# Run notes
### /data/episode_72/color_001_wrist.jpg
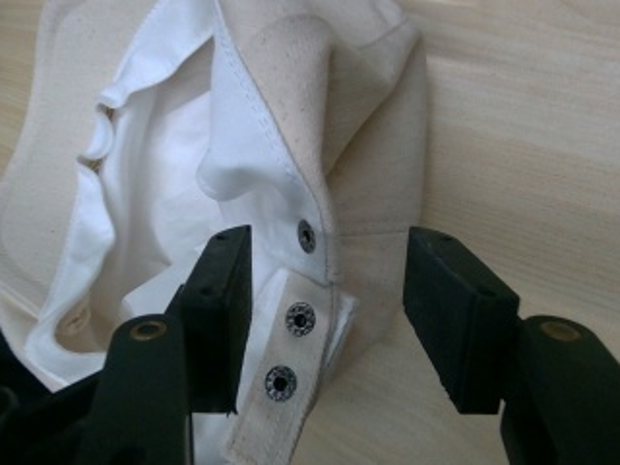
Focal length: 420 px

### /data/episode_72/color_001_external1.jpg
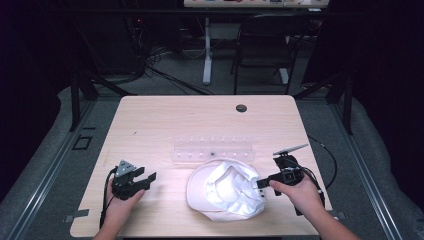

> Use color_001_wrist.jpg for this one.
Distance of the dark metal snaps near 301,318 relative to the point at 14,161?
About 26.9 centimeters
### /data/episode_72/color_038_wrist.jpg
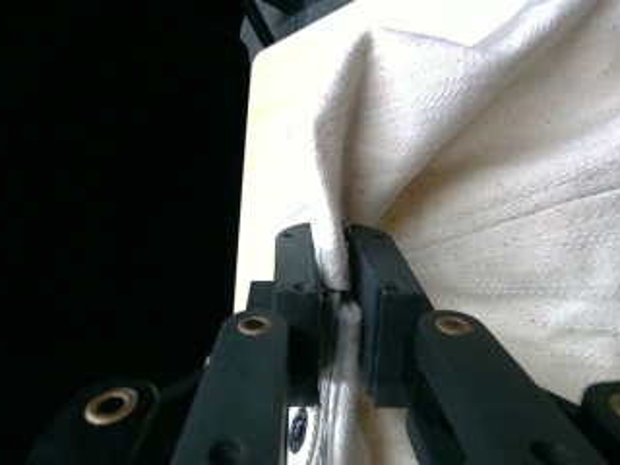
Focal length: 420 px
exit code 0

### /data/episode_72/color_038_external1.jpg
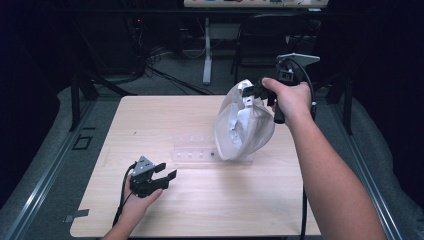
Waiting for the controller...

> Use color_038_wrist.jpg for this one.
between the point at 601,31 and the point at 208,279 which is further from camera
The point at 208,279
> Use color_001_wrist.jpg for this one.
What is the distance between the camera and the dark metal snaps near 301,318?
About 10.9 centimeters
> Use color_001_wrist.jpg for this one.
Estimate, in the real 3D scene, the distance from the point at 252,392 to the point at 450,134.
About 12.7 centimeters
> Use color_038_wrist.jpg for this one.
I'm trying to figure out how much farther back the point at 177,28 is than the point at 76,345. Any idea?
About 23.5 centimeters
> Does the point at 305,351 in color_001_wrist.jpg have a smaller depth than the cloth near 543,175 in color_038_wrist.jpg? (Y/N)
Y
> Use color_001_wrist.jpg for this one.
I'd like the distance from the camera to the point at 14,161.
About 27.6 centimeters
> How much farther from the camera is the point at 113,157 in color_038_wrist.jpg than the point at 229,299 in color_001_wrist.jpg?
109.1 centimeters
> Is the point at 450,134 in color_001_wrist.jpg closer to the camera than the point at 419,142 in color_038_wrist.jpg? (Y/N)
N
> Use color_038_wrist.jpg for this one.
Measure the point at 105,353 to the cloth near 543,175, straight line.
About 121.7 centimeters
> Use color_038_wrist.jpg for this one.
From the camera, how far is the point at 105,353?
About 113.4 centimeters
